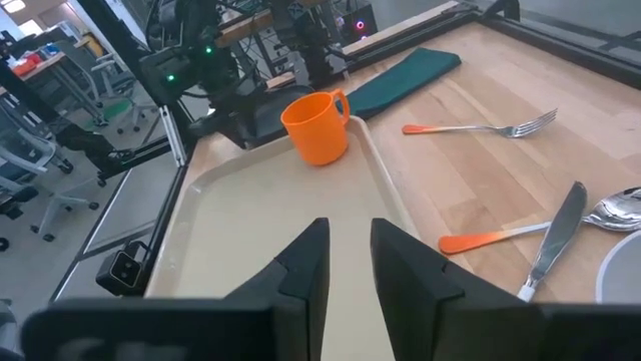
**Question:** Suppose the image is mirrored top-to-bottom; is the fork at (511, 131) then positioned higher in it than the spoon at (615, 215)?
**Answer:** no

**Question:** In the camera's view, would moving the gripper a little to the right bring it sideways nearer to the spoon at (615, 215)?
**Answer:** yes

**Question:** If the white bowl at (619, 271) were pushed to the left in the image, would it end up nearer the photo's centre?
**Answer:** yes

**Question:** With the picture turned half a revolution, where would the fork at (511, 131) lie relative to the gripper, left or right?
**Answer:** left

**Question:** In the camera's view, which way, left or right, should the fork at (511, 131) be pushed to move it toward the gripper?
**Answer:** left

